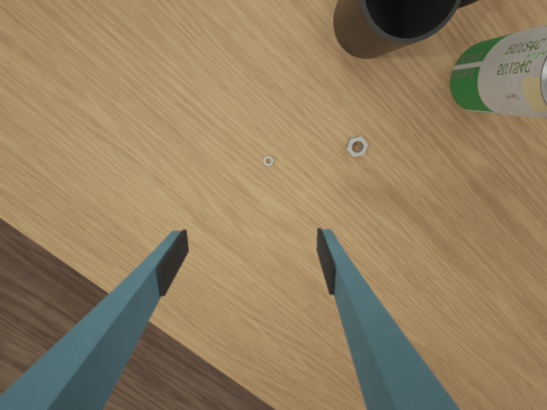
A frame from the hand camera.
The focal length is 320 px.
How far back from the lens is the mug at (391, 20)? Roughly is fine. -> Estimated at 0.30 m.
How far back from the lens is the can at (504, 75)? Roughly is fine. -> Estimated at 0.24 m.
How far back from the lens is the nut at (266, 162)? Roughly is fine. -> Estimated at 0.34 m.
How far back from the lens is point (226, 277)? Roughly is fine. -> Estimated at 0.39 m.
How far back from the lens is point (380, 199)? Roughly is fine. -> Estimated at 0.36 m.
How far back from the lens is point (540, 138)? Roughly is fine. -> Estimated at 0.33 m.
